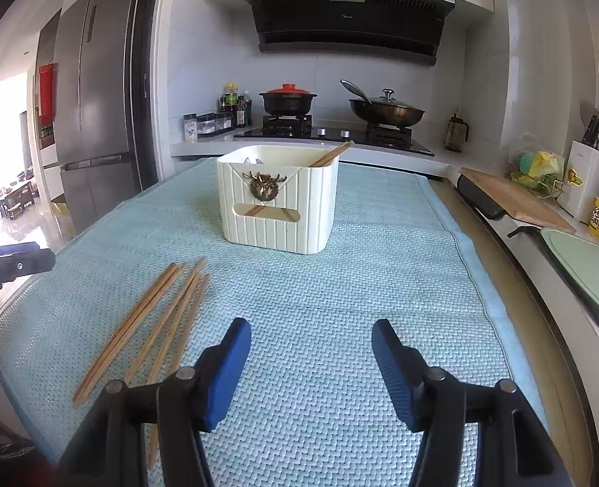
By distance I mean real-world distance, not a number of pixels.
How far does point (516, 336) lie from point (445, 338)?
113 mm

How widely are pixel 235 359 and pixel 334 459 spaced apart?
5.03 inches

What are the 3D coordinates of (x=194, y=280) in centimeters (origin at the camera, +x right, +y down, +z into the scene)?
(-13.2, 4.5, 30.2)

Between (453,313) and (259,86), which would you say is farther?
(259,86)

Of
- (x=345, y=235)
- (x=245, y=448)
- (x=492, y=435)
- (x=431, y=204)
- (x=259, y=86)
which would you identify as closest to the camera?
(x=492, y=435)

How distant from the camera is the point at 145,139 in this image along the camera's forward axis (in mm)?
822

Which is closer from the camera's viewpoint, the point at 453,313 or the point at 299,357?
the point at 299,357

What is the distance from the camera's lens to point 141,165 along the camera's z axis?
0.885 metres

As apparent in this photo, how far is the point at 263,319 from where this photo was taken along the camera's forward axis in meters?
0.262

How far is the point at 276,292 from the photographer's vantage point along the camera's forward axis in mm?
299

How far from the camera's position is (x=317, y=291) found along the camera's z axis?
301 millimetres

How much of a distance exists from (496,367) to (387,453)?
0.154m

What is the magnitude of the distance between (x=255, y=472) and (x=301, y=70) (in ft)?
4.857

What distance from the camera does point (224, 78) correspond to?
3.791ft

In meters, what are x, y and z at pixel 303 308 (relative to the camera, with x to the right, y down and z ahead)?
(0.004, 0.071, 0.277)

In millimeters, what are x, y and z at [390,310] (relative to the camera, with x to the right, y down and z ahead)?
(104, 76, 276)

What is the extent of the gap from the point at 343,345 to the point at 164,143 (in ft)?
3.191

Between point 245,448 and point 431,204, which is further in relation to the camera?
point 431,204

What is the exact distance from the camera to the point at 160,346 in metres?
0.219

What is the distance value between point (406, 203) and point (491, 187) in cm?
22.1

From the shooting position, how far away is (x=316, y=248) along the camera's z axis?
36.2 cm

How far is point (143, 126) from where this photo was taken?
0.794 meters

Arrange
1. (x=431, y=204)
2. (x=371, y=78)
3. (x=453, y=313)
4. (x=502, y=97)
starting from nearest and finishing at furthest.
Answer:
(x=453, y=313), (x=431, y=204), (x=502, y=97), (x=371, y=78)
